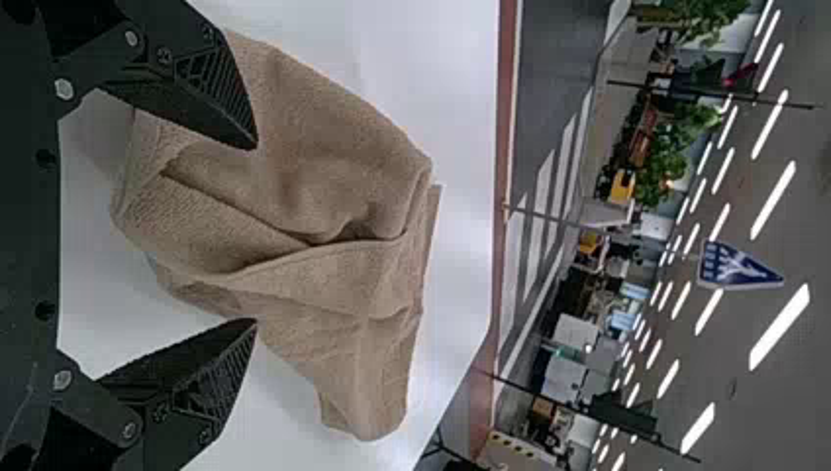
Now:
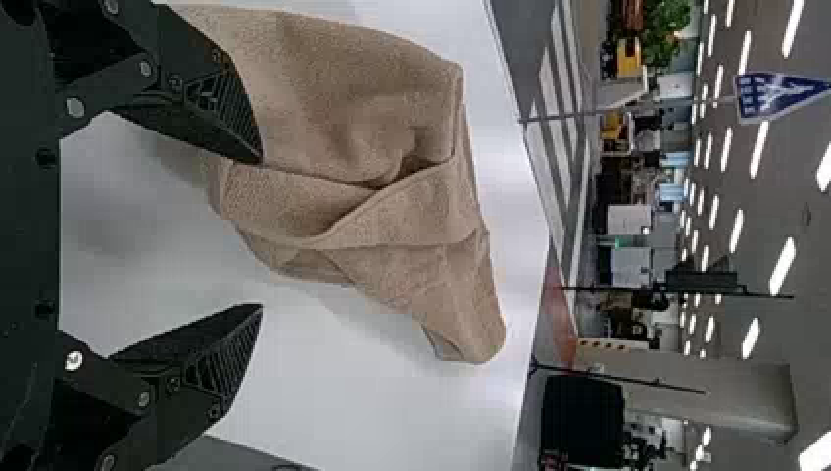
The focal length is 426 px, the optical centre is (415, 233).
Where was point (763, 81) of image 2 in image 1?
[726, 253]
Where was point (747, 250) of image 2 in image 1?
[672, 401]
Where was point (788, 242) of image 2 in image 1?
[710, 407]
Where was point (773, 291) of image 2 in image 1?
[683, 449]
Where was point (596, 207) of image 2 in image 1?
[550, 310]
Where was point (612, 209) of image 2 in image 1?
[564, 317]
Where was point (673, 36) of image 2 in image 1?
[665, 183]
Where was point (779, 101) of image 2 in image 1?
[734, 276]
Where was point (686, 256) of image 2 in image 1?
[617, 386]
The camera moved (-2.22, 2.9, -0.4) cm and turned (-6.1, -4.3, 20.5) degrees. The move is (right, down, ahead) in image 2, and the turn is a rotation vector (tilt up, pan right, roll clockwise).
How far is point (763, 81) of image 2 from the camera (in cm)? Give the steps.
Same point in image 1: (726, 253)
Lens distortion: small
With the camera's turn undone = (726, 253) rotated by (6.1, 4.3, -20.5) degrees = (760, 84)
Parallax in x = 760 - 763 = -3 px, too small to triangulate
Depth by eye: about 275.4 cm
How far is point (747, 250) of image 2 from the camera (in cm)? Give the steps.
Same point in image 1: (672, 401)
Lens distortion: small
With the camera's turn undone = (672, 401) rotated by (6.1, 4.3, -20.5) degrees = (747, 251)
Parallax in y = 251 - 250 = 1 px, too small to triangulate
Depth by eye: about 687.7 cm
